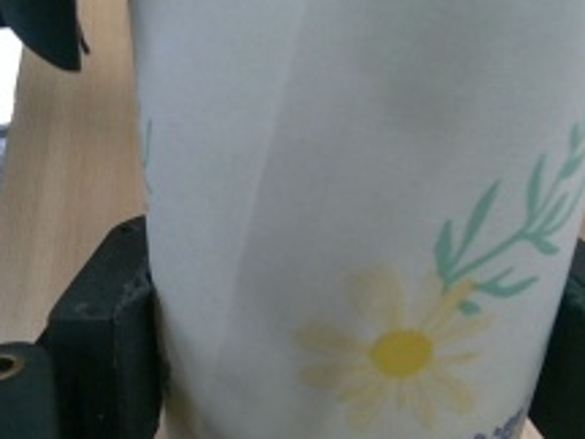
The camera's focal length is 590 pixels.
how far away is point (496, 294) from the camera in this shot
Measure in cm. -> Roughly 6.1 centimeters from the viewpoint.
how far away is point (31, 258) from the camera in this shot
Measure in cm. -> Roughly 24.6 centimeters from the viewpoint.
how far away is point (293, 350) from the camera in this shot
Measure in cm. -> Roughly 6.3 centimeters from the viewpoint.
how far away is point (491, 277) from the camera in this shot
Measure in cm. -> Roughly 6.0 centimeters from the viewpoint.
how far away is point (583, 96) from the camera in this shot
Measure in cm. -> Roughly 5.4 centimeters from the viewpoint.
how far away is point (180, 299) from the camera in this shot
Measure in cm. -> Roughly 6.8 centimeters from the viewpoint.
